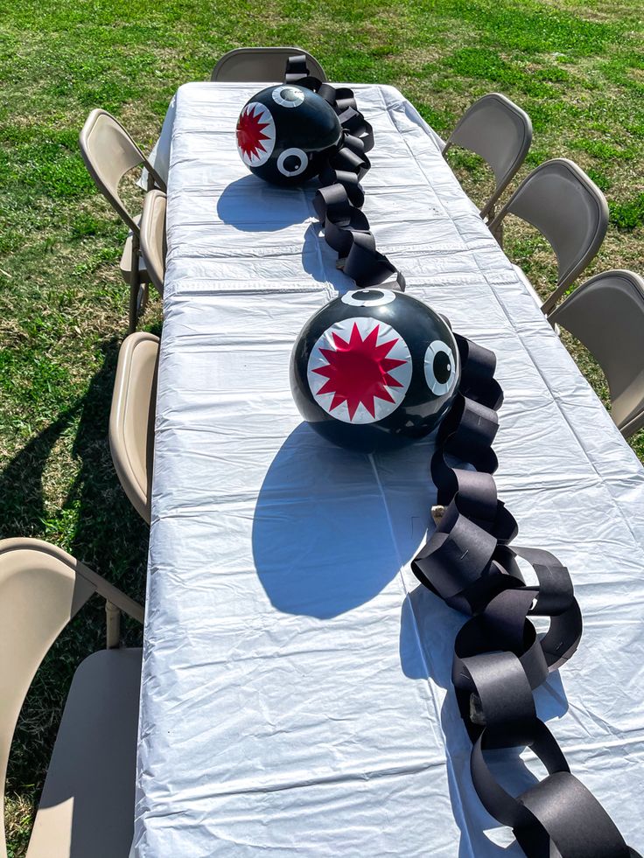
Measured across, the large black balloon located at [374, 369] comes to 24 cm.
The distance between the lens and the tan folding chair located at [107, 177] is 209 cm.
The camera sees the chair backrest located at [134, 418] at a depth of 147 cm.
